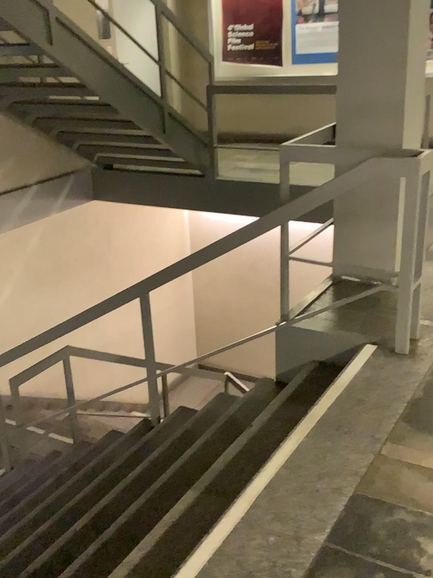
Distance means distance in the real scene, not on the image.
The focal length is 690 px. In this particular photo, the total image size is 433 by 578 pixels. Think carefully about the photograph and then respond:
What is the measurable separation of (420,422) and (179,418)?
59.3 inches

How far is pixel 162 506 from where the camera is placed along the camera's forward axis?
267 centimetres

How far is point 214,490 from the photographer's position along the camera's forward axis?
260 centimetres

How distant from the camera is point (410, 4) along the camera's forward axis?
11.7 feet

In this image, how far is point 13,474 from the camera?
486cm

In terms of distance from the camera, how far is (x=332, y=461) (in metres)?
2.47

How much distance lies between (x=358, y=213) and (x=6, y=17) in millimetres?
2612

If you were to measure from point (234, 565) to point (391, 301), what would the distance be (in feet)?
5.54

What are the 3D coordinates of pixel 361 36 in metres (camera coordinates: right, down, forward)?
(0.74, -1.29, 3.56)

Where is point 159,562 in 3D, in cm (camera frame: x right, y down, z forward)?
(-18, 88, 222)

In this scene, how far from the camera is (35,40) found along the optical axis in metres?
4.77

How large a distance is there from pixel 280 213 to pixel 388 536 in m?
1.74

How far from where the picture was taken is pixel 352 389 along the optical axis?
116 inches

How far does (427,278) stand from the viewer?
13.9 ft

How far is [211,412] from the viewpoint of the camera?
3581 mm

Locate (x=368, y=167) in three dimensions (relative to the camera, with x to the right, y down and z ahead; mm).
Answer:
(676, -540, 3095)
